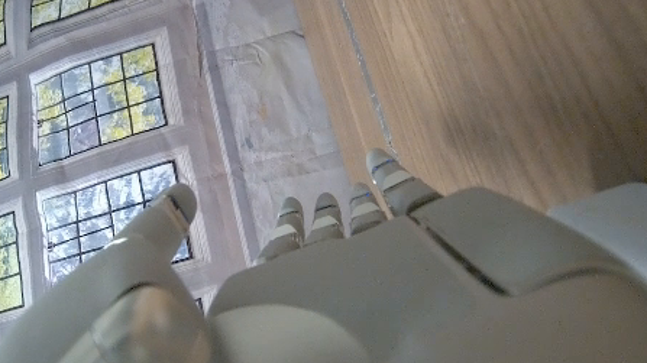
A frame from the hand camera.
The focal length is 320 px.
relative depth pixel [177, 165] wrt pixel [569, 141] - 41.1 cm
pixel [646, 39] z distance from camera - 10.8 cm
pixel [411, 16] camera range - 22.2 cm
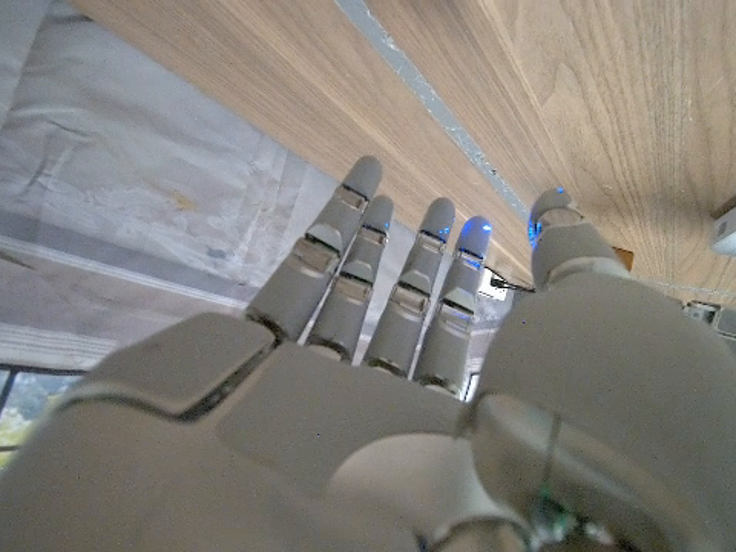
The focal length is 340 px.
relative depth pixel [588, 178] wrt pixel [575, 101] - 7.7 cm
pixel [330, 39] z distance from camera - 24.9 cm
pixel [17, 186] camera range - 32.2 cm
